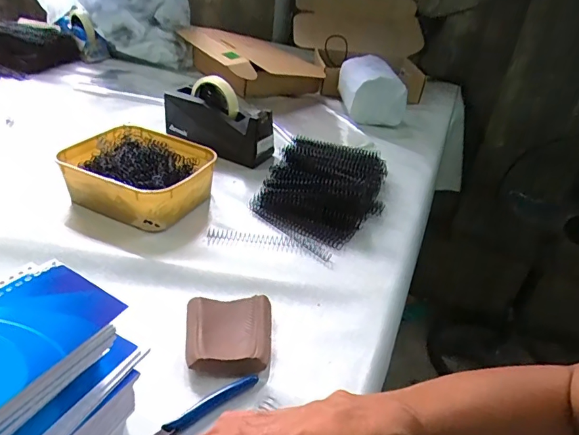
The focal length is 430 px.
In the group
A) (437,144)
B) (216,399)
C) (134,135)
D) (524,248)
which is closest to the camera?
(216,399)

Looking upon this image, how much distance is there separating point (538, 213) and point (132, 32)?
115.9 cm

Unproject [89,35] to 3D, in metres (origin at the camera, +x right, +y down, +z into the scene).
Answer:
(-0.536, -0.487, 1.158)

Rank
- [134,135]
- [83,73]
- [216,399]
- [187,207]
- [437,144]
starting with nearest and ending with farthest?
[216,399], [187,207], [134,135], [437,144], [83,73]

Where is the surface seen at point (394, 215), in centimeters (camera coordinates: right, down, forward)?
(16.8, -0.4, 68.7)

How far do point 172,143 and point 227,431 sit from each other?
53.0 cm

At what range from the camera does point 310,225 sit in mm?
627

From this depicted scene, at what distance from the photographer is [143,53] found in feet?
3.841

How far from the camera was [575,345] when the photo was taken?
1474 mm

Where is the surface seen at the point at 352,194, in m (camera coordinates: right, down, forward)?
(0.092, -0.034, 0.625)

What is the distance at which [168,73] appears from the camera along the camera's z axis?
46.41 inches

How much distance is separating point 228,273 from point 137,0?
0.926 metres

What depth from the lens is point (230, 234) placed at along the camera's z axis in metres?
0.595

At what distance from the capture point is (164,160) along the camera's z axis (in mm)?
653

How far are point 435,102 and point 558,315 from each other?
2.740 ft

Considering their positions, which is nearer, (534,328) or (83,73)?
(83,73)

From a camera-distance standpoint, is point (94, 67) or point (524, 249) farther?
point (524, 249)

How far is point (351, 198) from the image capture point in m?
0.624

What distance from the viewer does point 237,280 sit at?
52.5cm

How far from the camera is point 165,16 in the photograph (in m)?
1.127

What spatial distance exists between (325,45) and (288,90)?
253mm

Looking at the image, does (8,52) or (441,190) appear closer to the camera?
(8,52)

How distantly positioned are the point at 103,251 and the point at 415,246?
0.433m
